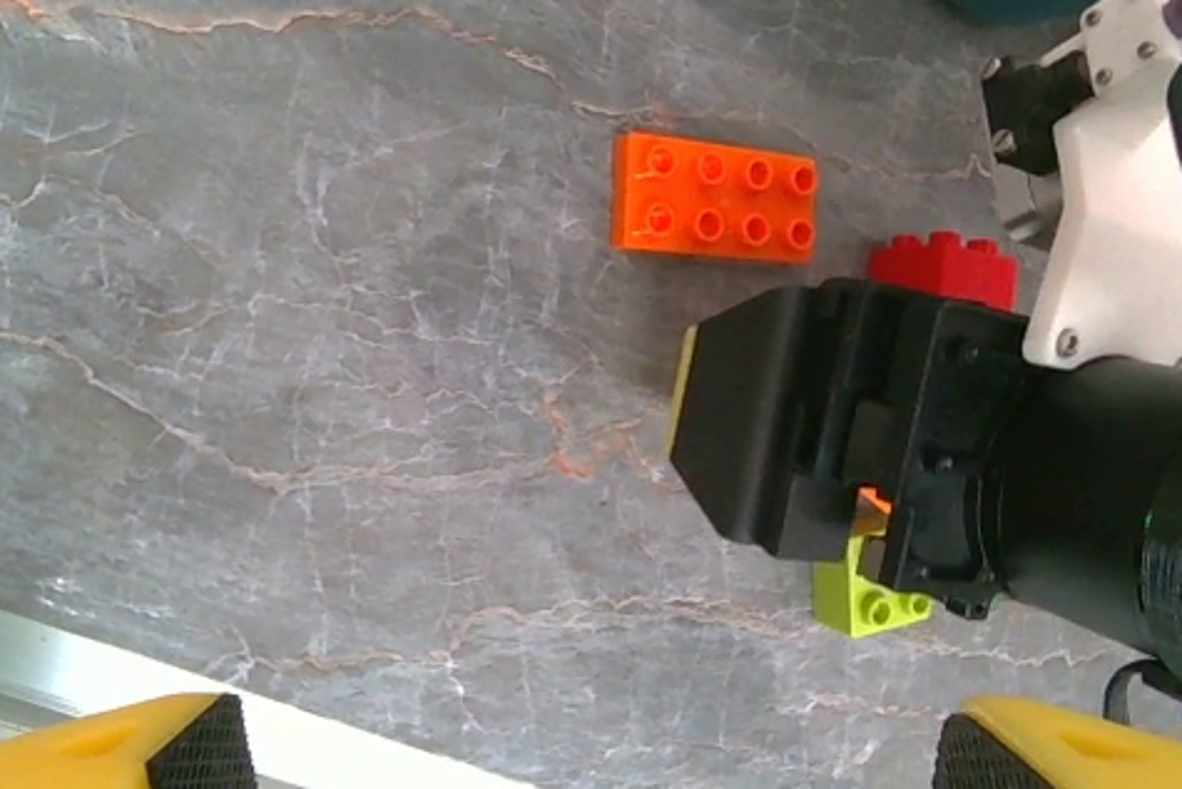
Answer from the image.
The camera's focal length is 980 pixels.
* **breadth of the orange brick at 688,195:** 3.1 centimetres.
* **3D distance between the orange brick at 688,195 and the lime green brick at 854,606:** 13.4 centimetres.
